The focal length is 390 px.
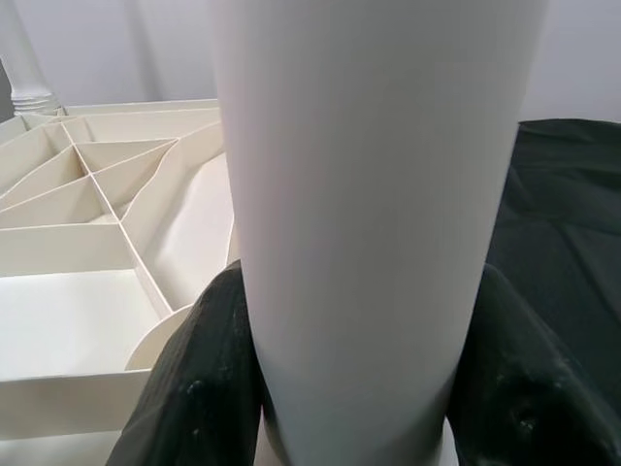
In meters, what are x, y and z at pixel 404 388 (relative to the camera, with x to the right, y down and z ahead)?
(0.013, 0.023, 0.057)

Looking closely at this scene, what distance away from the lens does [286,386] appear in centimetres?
6.1

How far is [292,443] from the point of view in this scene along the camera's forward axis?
0.07 metres

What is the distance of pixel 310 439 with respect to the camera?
0.06 m

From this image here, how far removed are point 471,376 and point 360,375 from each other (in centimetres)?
1.9

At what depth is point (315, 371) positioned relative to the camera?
5.6cm

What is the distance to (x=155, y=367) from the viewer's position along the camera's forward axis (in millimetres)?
61

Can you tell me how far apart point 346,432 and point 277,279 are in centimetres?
2.7

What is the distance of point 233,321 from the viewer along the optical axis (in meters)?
0.06

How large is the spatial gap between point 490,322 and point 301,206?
0.04 meters

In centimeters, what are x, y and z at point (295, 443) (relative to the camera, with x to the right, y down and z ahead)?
(-0.3, 3.5, 6.5)

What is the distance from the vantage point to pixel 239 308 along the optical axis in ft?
0.21

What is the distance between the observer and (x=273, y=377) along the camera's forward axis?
0.203ft

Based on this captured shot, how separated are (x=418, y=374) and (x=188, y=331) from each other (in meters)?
0.04

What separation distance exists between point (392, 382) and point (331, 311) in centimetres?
1.5

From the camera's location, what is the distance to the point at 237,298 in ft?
0.22

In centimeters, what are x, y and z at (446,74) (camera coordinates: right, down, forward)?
(1.5, -1.8, 4.4)
